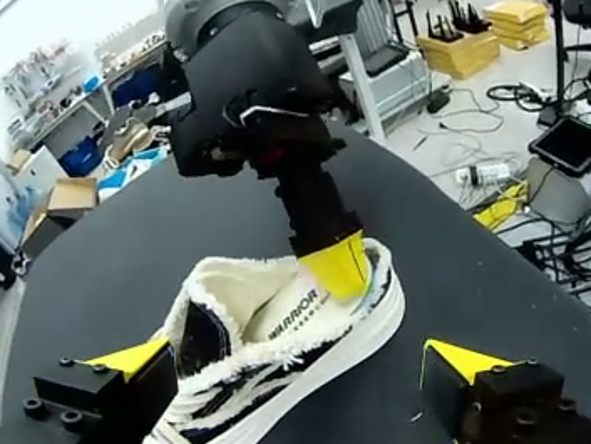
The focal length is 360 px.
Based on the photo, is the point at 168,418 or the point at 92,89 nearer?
the point at 168,418

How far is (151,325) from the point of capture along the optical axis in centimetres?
35.8

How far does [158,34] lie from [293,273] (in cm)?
474.5

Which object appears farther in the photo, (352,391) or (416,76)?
(416,76)

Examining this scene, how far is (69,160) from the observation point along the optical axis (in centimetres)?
354.3

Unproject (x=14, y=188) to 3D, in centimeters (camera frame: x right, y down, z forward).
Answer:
(-305.1, -35.9, 293.7)

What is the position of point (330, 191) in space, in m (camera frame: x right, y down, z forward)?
(0.022, -0.019, 0.223)

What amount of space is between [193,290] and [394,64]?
1.766 m

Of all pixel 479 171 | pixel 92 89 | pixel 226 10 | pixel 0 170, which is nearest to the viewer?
pixel 226 10

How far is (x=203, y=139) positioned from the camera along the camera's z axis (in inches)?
8.14

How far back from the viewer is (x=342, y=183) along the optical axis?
1.303 ft

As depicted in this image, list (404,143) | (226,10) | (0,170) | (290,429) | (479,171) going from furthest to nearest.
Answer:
(0,170), (404,143), (479,171), (290,429), (226,10)

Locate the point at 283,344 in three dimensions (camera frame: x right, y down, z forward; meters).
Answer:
(-0.006, 0.066, 0.183)

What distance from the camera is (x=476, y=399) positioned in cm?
6.8

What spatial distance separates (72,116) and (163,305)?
451.8 cm

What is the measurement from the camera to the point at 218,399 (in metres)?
0.195

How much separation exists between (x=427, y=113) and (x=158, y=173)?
161.6cm

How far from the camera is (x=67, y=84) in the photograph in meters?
3.731

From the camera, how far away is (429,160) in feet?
5.040

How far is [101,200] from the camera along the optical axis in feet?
3.982

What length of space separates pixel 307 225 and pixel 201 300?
7.3cm

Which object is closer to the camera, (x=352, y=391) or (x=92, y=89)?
(x=352, y=391)

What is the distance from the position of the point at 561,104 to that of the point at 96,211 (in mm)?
1885
